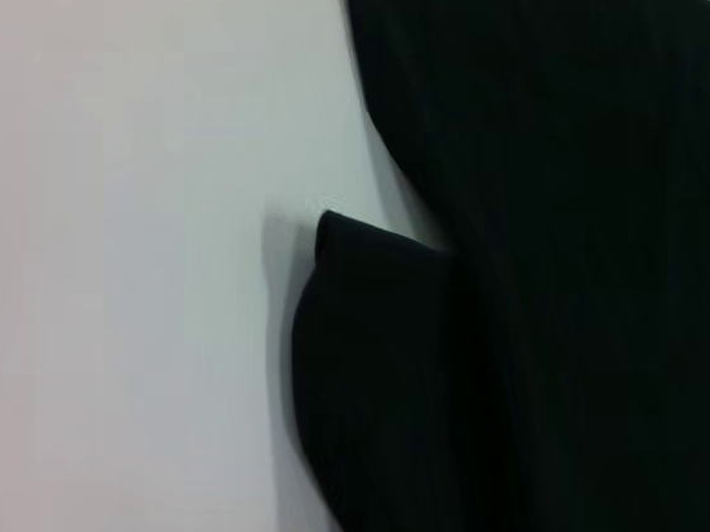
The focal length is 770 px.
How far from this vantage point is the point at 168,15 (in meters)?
0.298

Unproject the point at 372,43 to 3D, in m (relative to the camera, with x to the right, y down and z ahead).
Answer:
(0.008, -0.106, 0.368)

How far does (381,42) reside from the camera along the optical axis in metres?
0.369

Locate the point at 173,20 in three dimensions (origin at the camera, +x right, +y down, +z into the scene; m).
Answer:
(-0.070, -0.095, 0.299)

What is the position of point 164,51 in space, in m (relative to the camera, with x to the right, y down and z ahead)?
(-0.071, -0.080, 0.286)

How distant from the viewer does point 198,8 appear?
1.022 feet

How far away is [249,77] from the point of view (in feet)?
1.006

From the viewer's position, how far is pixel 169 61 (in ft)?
0.935

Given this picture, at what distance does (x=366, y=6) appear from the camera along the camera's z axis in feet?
1.256

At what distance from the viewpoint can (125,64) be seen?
27.1 cm

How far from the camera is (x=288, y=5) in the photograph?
1.148ft

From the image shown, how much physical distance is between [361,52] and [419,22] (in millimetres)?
51

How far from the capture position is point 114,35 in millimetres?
275
